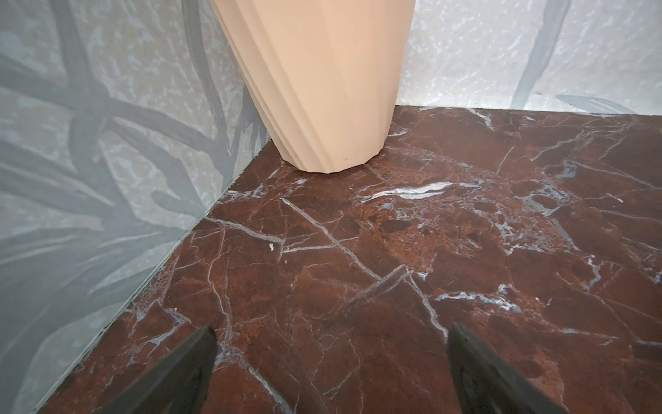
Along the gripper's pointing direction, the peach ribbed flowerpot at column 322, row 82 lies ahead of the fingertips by 15.6 cm.
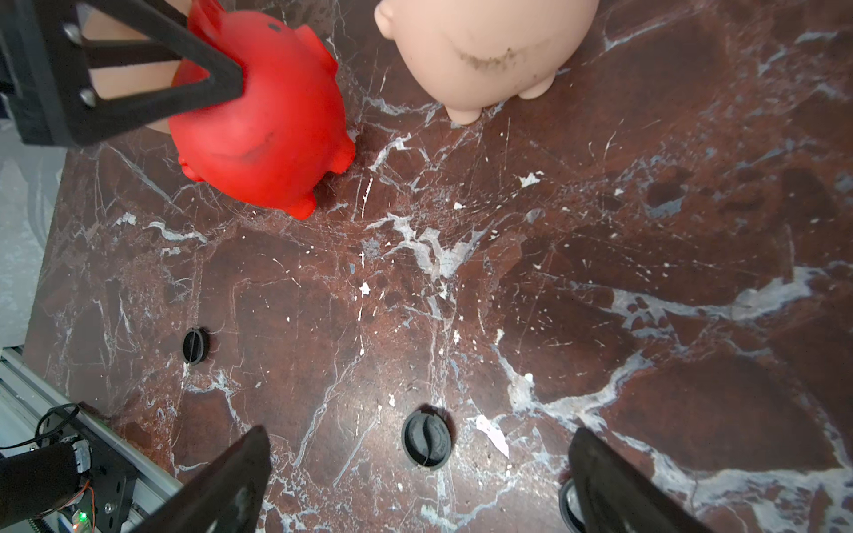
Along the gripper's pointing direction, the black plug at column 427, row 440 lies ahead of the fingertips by 7.5 cm.
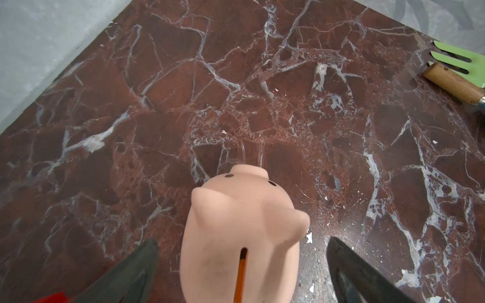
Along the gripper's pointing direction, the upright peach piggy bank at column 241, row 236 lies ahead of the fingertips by 1.3 cm.
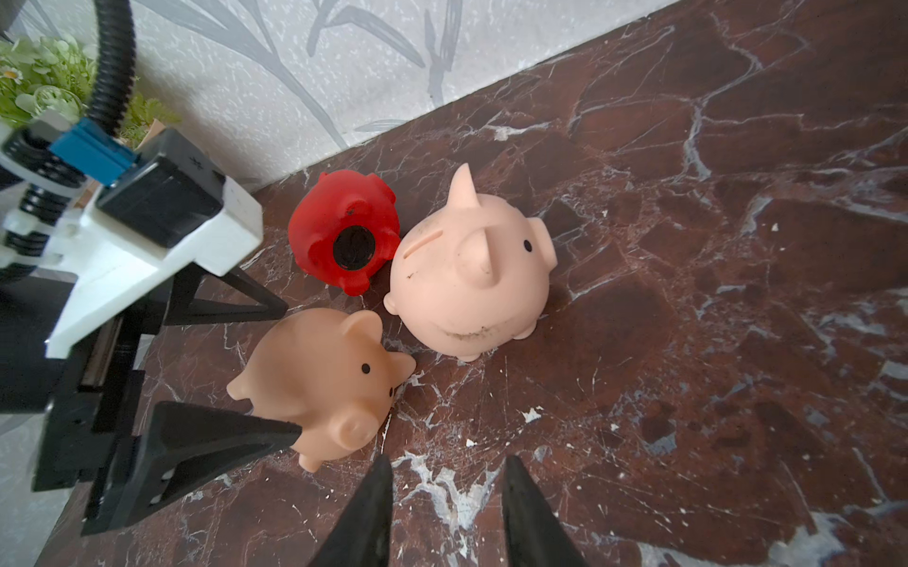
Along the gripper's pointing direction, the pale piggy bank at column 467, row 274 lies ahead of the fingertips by 10.4 cm.
